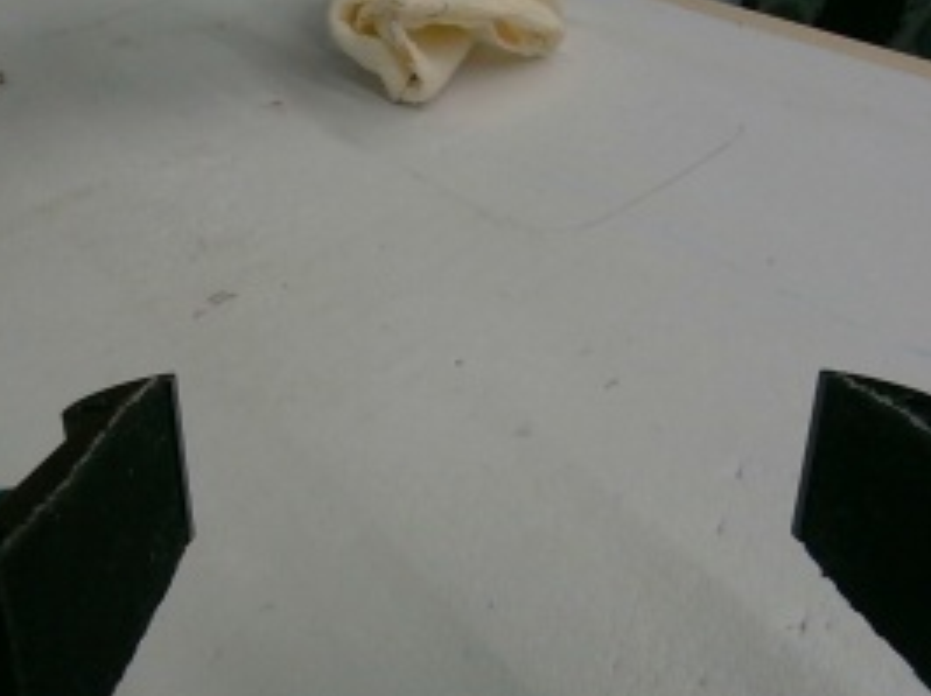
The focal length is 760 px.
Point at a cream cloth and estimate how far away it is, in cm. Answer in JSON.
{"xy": [414, 12], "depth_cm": 32.6}
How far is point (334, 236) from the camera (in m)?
0.27
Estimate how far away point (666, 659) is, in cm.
15.7
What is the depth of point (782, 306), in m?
0.24
